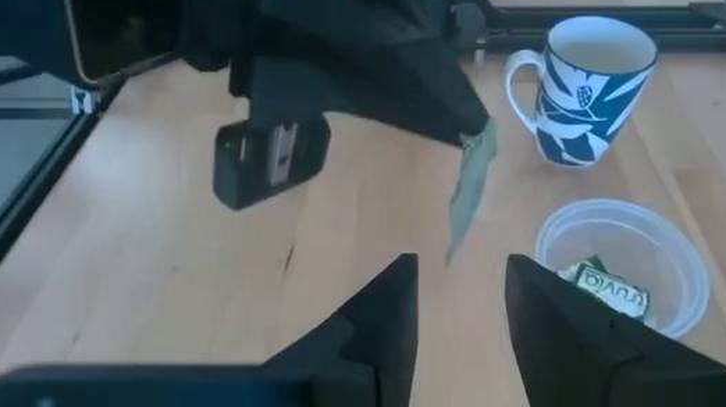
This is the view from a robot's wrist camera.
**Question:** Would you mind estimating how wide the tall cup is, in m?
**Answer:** 0.099 m

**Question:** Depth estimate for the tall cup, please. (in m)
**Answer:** 0.330 m

